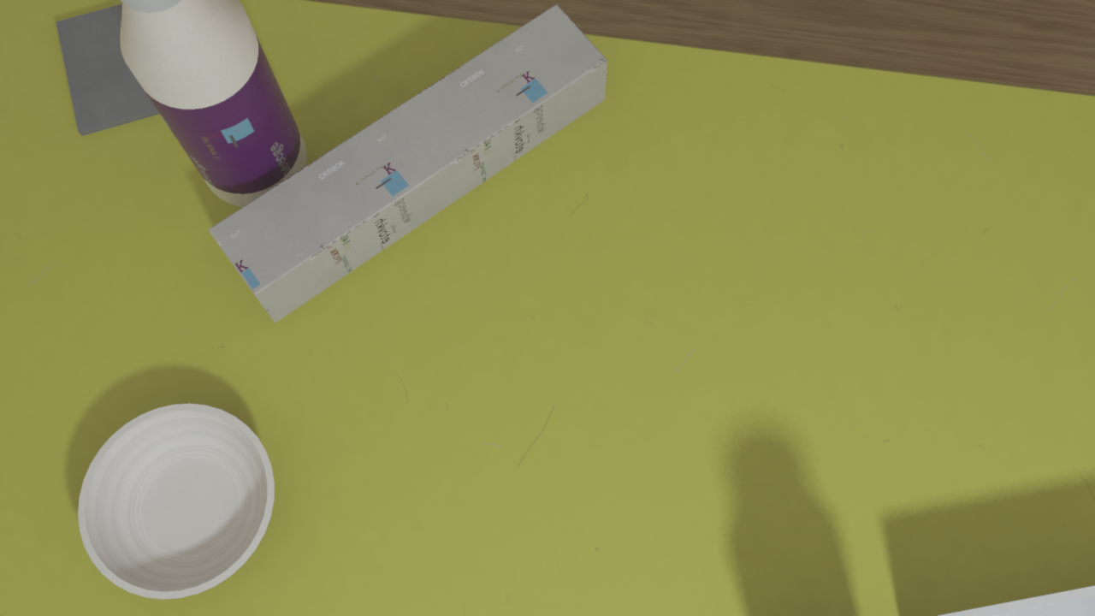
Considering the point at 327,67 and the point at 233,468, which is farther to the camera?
the point at 327,67

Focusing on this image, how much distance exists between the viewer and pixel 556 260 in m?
0.530

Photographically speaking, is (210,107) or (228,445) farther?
(228,445)

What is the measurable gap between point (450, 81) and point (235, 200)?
12.1 centimetres

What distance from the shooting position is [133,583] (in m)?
0.458

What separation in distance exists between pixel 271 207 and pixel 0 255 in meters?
0.147

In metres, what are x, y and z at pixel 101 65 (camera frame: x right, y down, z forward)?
(-0.231, -0.126, 0.565)

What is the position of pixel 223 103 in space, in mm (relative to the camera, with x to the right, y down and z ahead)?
(-135, -85, 456)

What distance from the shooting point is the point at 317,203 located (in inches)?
19.67

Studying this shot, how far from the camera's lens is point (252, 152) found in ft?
1.629

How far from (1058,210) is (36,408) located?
49.9 centimetres

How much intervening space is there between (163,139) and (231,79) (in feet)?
0.415

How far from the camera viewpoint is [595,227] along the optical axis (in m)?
0.536

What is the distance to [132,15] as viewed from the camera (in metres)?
0.418

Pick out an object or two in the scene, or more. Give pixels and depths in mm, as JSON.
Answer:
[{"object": "box", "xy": [412, 162], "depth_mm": 506}]

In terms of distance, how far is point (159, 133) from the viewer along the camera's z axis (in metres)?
0.556

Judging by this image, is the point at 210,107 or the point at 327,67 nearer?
the point at 210,107

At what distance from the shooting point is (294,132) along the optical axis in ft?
1.722
